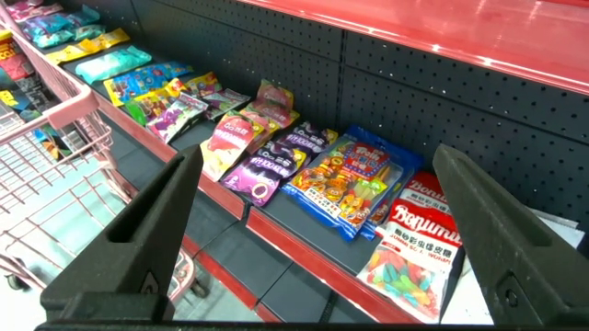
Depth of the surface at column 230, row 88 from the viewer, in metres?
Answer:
0.933 metres.
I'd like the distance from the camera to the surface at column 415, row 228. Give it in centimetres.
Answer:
48.8 centimetres.
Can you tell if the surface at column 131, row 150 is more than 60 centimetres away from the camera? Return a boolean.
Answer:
True
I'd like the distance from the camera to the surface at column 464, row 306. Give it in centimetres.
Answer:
43.0 centimetres.
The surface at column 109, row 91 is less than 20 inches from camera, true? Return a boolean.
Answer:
False
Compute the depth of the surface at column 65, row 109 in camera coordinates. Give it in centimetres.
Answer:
45.5 centimetres.
